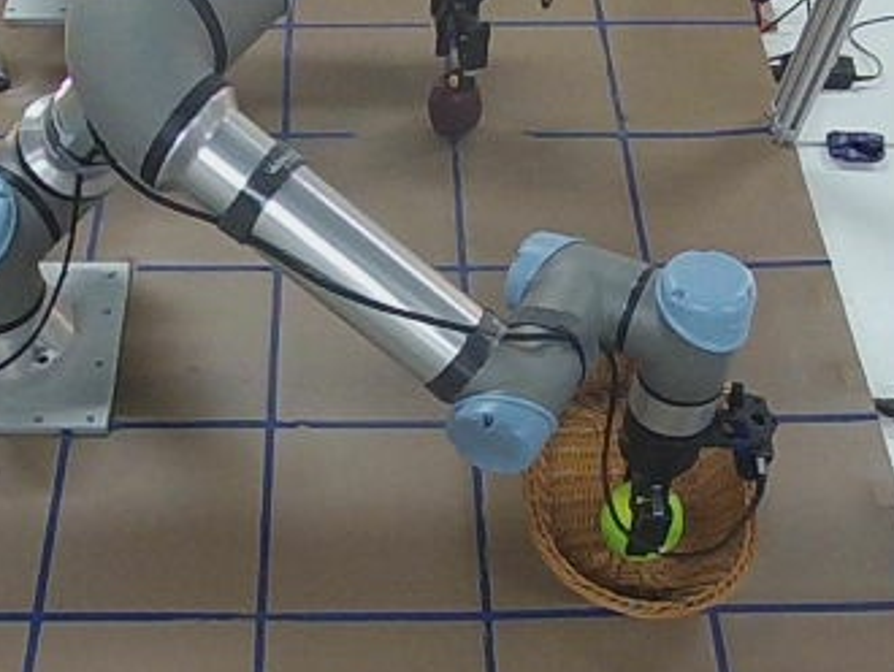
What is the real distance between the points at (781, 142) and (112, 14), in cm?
103.9
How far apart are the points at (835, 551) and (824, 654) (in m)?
0.12
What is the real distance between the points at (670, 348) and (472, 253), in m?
0.56
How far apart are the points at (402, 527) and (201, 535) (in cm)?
22.4
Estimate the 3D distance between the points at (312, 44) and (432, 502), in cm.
80.6
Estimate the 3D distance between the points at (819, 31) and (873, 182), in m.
0.30
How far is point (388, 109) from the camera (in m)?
1.45
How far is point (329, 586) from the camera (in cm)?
108.5
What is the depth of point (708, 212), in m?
1.35
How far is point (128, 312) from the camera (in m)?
1.26
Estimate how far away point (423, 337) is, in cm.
74.7
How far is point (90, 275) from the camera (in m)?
1.28
